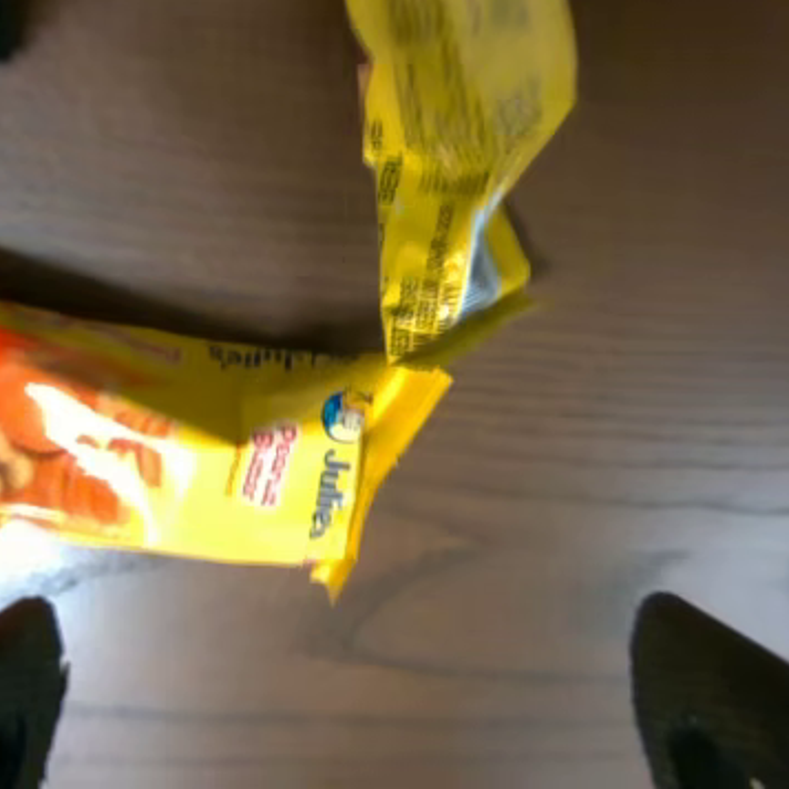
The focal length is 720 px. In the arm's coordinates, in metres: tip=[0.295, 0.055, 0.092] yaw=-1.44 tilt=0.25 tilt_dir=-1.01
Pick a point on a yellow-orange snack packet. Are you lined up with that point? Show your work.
Yellow-orange snack packet: pixel (144, 438)
Spot straight below the gripper: (266, 445)
Error right in the image ≈ -0.026 m
Error up in the image ≈ 0.004 m
Image right, in the arm's axes = (cos(yaw), sin(yaw)) = (cos(-1.44), sin(-1.44)) = (0.130, -0.991)
Image up, in the arm's axes = (-sin(yaw), cos(yaw)) = (0.991, 0.130)
Move = error right × image right + error up × image up = -0.026 × (0.130, -0.991) + 0.004 × (0.991, 0.130) = (0.001, 0.026) m
New position = tip + move = (0.295, 0.055) + (0.001, 0.026) = (0.296, 0.081) m
Length of the move = √(0.001² + 0.026²) = 0.026 m
Lined up (within 0.02 m)? 0.026 ≥ 0.02, so no
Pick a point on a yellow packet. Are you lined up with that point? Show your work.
Yellow packet: pixel (471, 74)
Spot straight below the gripper: (266, 445)
Error right in the image ≈ 0.039 m
Error up in the image ≈ 0.076 m
Image right, in the arm's axes = (cos(yaw), sin(yaw)) = (cos(-1.44), sin(-1.44)) = (0.130, -0.991)
Image up, in the arm's axes = (-sin(yaw), cos(yaw)) = (0.991, 0.130)
Move = error right × image right + error up × image up = 0.039 × (0.130, -0.991) + 0.076 × (0.991, 0.130) = (0.080, -0.029) m
New position = tip + move = (0.295, 0.055) + (0.080, -0.029) = (0.375, 0.026) m
Length of the move = √(0.080² + (-0.029)²) = 0.085 m
Lined up (within 0.02 m)? 0.085 ≥ 0.02, so no
